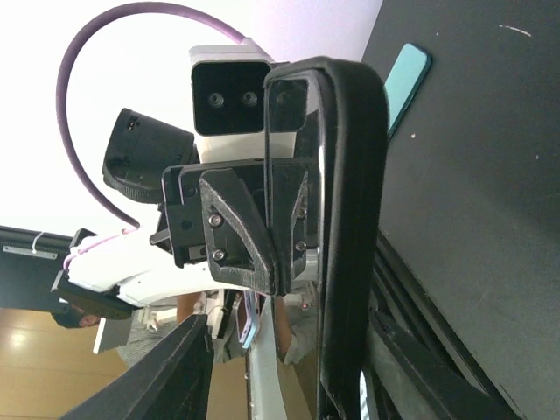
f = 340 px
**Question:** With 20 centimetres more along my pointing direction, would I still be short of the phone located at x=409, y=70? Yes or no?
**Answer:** Yes

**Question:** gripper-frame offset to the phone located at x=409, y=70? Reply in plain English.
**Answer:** The hand-frame displacement from the fingertips to the phone located at x=409, y=70 is 5.8 inches to the right, 1.8 inches up and 14.4 inches forward.

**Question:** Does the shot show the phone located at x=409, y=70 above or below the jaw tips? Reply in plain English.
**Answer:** In the shot, the phone located at x=409, y=70 is above the jaw tips.

